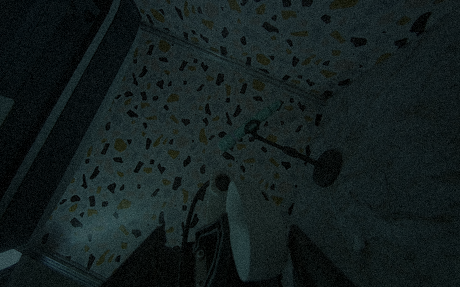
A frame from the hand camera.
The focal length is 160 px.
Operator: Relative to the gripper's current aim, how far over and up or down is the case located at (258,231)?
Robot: Right: 17 millimetres and up: 12 millimetres
